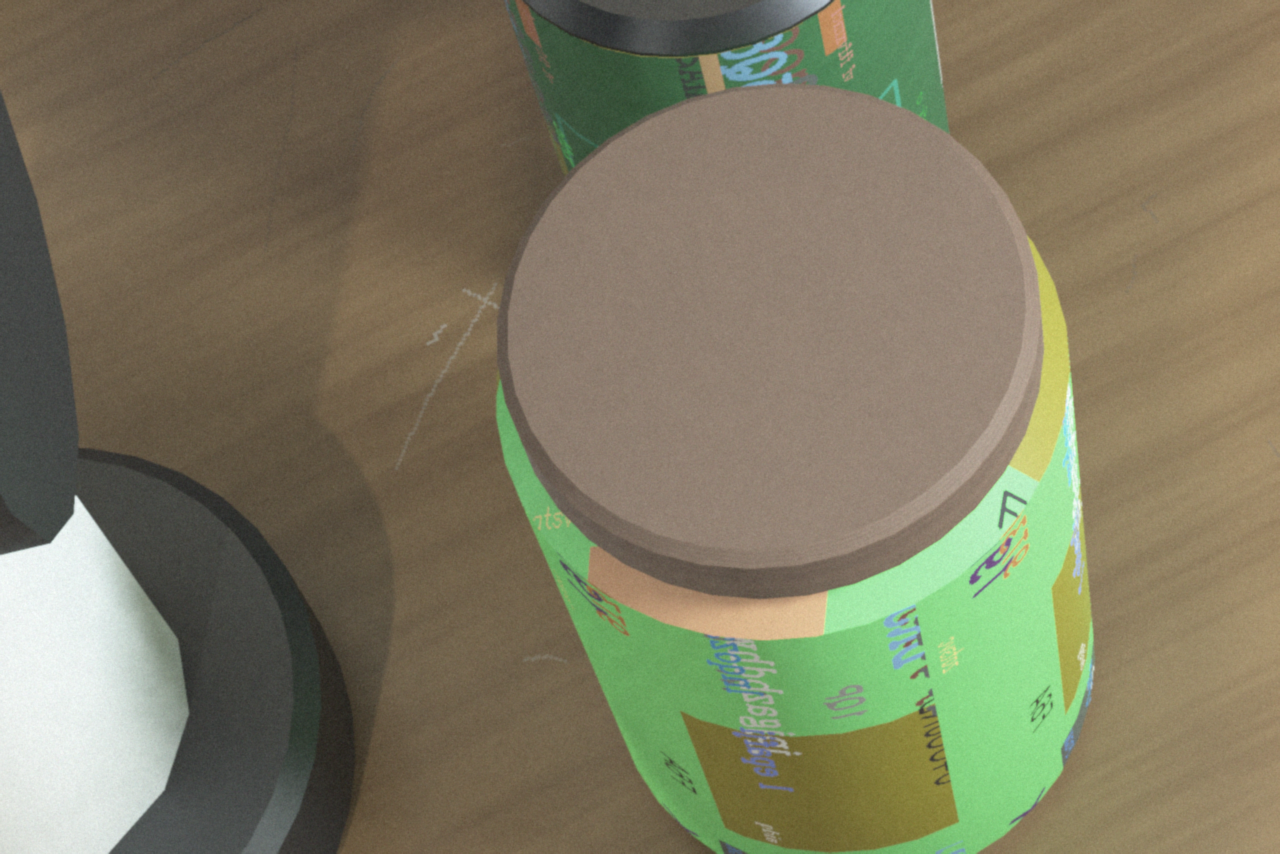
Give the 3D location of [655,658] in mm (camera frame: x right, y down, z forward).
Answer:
(2, 35, 520)

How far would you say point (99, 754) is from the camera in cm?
57.0

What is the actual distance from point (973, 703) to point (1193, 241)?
146mm

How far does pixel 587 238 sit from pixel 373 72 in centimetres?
19.9

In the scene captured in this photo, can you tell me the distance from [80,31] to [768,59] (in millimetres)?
202

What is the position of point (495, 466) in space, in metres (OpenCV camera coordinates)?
(-0.028, 0.008, 0.653)

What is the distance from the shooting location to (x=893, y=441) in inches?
19.18

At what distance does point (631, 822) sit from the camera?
61.7 centimetres

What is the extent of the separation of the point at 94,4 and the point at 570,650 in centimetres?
18.4

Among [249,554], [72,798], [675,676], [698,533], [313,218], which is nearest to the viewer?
[698,533]

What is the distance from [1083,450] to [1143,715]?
2.12 inches

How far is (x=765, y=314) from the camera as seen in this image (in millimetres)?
499

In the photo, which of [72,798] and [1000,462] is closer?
[1000,462]

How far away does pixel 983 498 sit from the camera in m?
0.49

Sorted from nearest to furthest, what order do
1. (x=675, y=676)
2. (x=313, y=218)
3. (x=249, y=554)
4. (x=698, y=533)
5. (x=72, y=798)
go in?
(x=698, y=533) < (x=675, y=676) < (x=72, y=798) < (x=249, y=554) < (x=313, y=218)

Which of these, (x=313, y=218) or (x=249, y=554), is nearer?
(x=249, y=554)

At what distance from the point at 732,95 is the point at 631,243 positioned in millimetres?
29

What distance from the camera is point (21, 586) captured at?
20.61 inches

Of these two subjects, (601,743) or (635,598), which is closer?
(635,598)

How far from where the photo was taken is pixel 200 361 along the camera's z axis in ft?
2.21

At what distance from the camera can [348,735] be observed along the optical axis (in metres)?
0.62

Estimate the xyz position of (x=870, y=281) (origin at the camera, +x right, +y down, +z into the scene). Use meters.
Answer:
(0.034, -0.021, 0.499)

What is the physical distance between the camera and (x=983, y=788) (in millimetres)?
575
